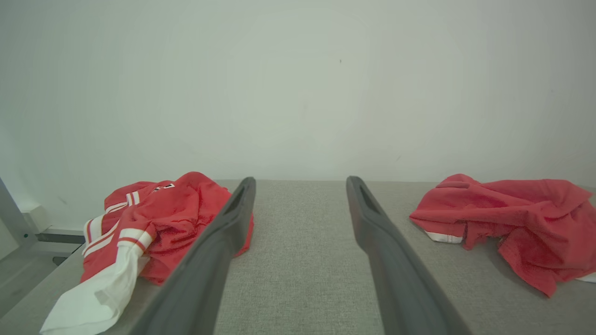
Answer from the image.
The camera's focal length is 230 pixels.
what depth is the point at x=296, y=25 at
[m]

0.531 m.

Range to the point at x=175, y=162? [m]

0.674 m.

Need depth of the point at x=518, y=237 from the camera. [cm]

25.9 cm.

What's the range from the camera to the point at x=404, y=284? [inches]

2.4 in.

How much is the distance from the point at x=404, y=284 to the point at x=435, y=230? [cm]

29.9 cm.

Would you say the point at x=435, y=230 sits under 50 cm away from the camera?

Yes.

